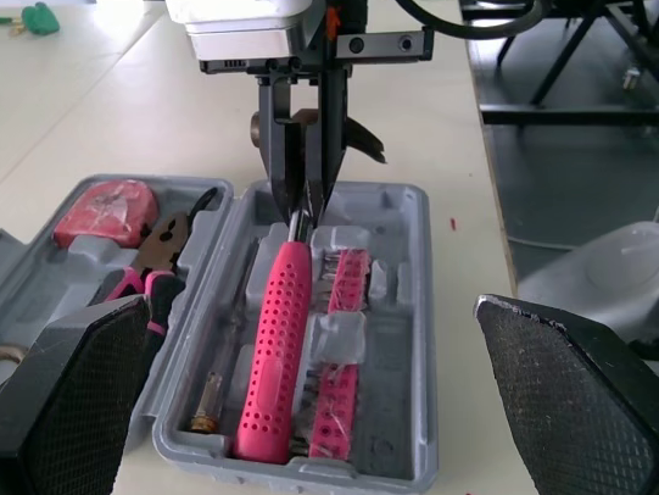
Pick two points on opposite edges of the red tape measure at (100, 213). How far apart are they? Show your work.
Real size ~ 6.3 cm
Edges: (65, 213), (157, 213)
Apparent size = 157 - 65 = 92 px
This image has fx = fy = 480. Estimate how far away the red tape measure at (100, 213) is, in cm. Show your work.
Depth = focal length * real size / apparent size = 480 * 6.3 / 92 = 32.9 cm
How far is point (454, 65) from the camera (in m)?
0.47
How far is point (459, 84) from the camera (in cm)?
44.3
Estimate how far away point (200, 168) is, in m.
0.37
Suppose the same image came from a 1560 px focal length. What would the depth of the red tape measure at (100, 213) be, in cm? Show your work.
Depth = focal length * real size / apparent size = 1560 * 6.3 / 92 = 106.8 cm
